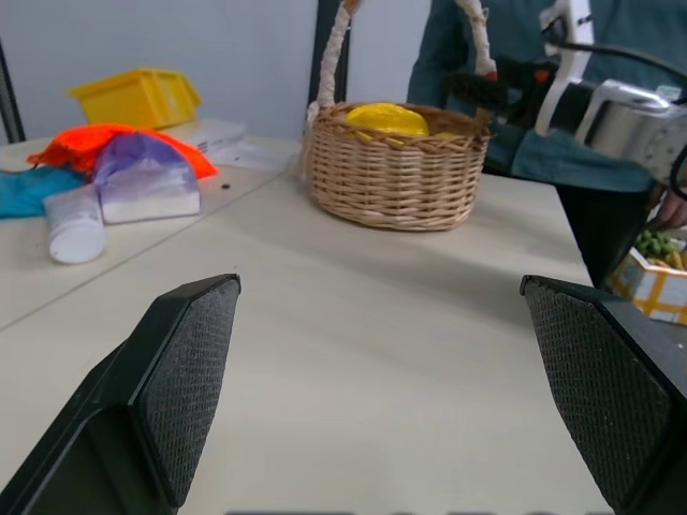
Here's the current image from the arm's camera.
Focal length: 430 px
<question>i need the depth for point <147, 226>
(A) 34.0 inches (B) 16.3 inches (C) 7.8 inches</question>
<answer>B</answer>
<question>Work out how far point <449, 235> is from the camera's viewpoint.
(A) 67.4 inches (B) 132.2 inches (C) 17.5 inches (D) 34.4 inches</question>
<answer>C</answer>
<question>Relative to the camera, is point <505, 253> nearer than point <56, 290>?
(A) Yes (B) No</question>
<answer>B</answer>
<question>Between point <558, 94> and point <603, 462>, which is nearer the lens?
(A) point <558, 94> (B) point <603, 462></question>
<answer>B</answer>
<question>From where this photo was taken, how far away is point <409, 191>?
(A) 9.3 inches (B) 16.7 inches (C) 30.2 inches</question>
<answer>B</answer>
